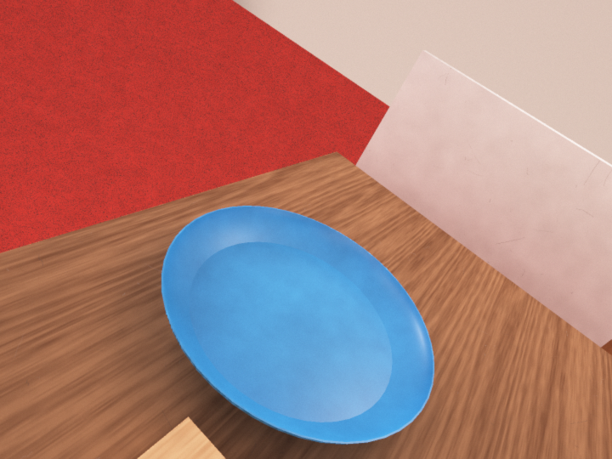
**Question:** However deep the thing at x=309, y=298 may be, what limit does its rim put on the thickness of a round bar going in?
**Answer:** About 8.9 in.

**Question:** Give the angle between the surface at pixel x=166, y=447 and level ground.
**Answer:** About 0 deg.

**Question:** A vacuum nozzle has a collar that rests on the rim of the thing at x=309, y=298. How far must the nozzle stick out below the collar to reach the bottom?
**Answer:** About 0.9 in.

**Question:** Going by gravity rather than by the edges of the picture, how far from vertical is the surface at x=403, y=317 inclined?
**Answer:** About 48 deg.

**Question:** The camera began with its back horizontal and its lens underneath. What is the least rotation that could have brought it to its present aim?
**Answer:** About 58 deg.

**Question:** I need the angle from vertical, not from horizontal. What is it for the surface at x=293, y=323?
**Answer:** About 90 deg.

